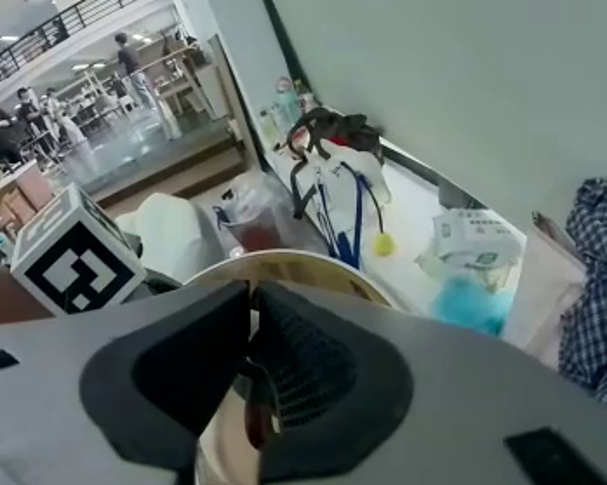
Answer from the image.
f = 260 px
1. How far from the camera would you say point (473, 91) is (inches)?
15
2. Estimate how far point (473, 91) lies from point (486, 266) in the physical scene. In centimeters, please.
31
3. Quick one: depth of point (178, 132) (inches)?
98
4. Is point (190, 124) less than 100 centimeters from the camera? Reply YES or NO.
NO
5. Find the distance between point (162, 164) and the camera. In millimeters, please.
2089
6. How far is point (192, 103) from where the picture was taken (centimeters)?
270
